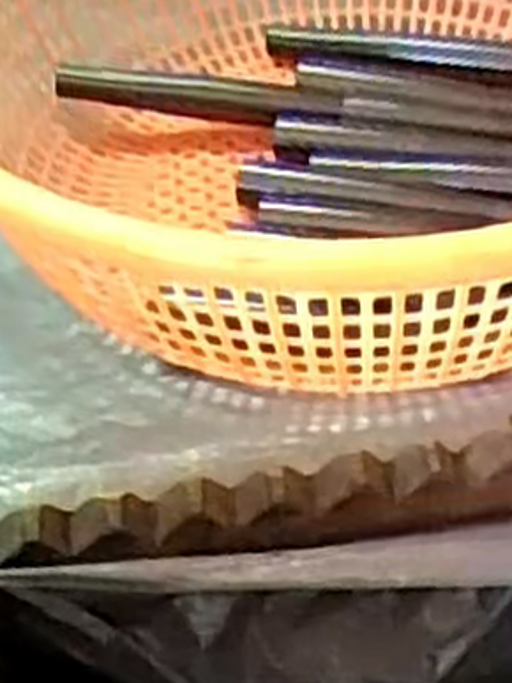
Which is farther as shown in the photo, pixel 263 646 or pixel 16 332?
pixel 16 332

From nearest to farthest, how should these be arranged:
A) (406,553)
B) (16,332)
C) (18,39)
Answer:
1. (406,553)
2. (16,332)
3. (18,39)

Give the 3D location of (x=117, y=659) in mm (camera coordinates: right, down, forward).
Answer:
(-51, 116, 472)

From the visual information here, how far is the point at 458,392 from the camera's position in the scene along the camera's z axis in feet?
1.720

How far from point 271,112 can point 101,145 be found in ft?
0.288

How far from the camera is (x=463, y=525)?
19.29 inches

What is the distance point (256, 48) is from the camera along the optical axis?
0.732m

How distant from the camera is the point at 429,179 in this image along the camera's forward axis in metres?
0.622

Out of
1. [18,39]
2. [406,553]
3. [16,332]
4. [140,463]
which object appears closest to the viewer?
[406,553]

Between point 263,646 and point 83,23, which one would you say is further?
point 83,23

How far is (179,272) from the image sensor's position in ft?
1.409

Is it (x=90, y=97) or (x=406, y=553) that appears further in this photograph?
(x=90, y=97)

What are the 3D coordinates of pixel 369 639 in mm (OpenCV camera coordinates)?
(43, 112, 481)

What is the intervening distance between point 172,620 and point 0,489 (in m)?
0.092

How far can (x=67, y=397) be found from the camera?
0.556 metres

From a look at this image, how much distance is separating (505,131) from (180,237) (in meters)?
0.275

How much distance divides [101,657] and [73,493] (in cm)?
7.2

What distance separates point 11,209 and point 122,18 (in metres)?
0.271

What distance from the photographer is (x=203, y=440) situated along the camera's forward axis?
0.530 metres

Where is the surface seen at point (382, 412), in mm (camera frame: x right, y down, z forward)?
(51, 29, 526)

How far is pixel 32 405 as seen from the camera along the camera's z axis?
1.821 ft

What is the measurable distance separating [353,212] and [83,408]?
0.520 ft

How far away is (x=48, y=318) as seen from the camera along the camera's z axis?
591 millimetres
